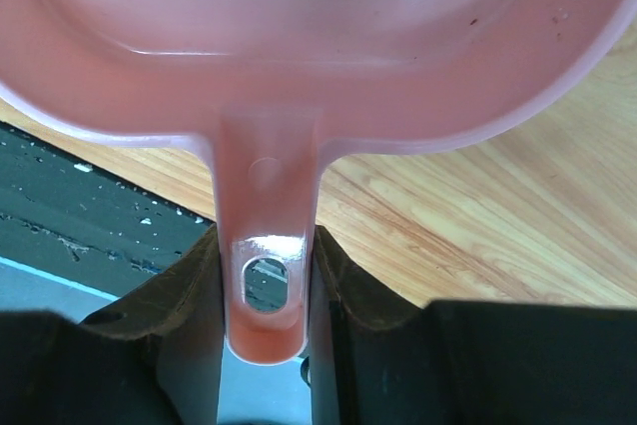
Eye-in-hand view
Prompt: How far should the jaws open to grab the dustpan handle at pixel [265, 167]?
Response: 25 mm.

